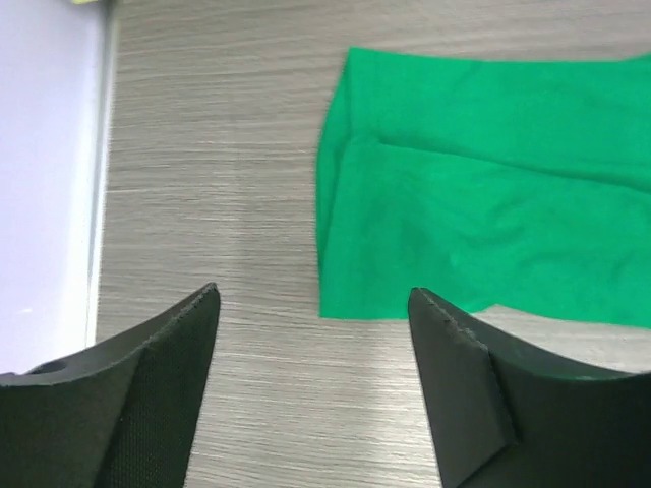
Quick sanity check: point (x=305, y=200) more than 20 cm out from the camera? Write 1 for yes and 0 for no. 1
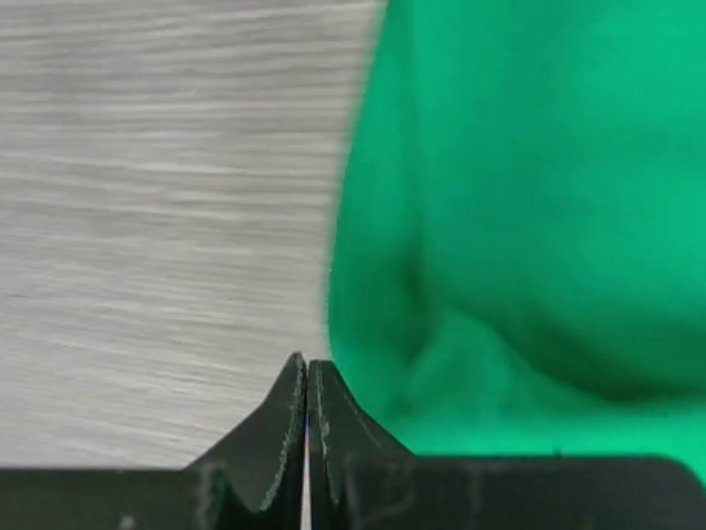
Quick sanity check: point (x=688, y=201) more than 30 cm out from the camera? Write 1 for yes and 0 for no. 0
